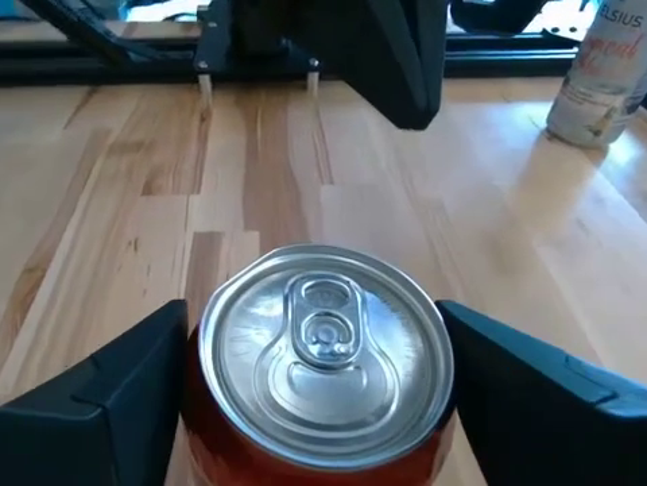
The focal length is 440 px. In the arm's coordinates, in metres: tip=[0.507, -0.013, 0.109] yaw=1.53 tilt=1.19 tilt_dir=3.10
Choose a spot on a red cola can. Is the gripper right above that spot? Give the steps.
Red cola can: at (313, 365)
Going straight down, the gripper lands at: (322, 318)
Gap right in the picture ~ -0.004 m
Gap up in the picture ~ -0.019 m
Picture right, in the arm's axes = (cos(yaw), sin(yaw)) = (cos(1.53), sin(1.53)) = (0.041, 0.999)
Picture up, in the arm's axes = (-sin(yaw), cos(yaw)) = (-0.999, 0.041)
Move = gap right * picture right + gap up * picture up = -0.004 * (0.041, 0.999) + (-0.019) * (-0.999, 0.041) = (0.019, -0.005) m
New position = tip + move = (0.507, -0.013) + (0.019, -0.005) = (0.526, -0.018) m
Length of the move = sqrt(0.019**2 + (-0.005)**2) = 0.01965 m
Lined up (within 0.02 m)? 0.01965 < 0.02, so yes
